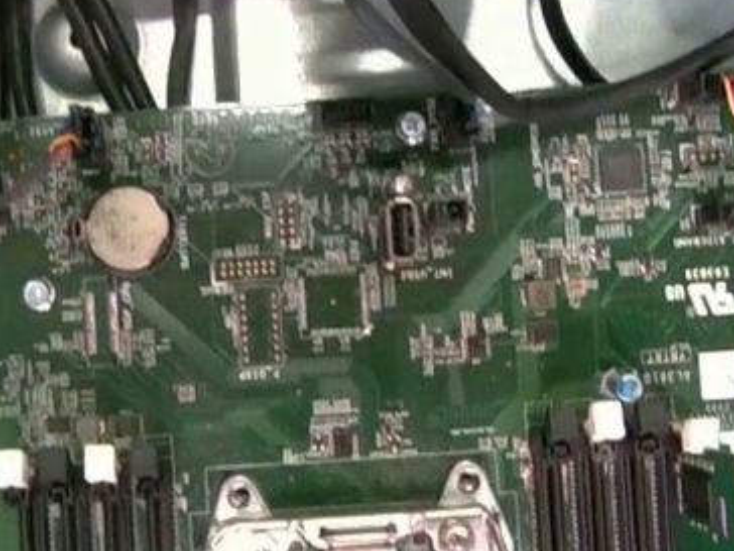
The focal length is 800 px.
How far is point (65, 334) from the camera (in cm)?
19.7
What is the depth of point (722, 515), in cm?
17.1
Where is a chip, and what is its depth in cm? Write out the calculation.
Position in the image: (622, 168)
Edges: (622, 142), (622, 192)
Size in pixels = 192 - 142 = 50 px
Real size ≈ 1.3 cm
Depth = focal length * real size / size in pixels = 800 * 1.3 / 50 = 20.8 cm
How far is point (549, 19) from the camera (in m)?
0.21
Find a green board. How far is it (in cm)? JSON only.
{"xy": [287, 346], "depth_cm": 19.7}
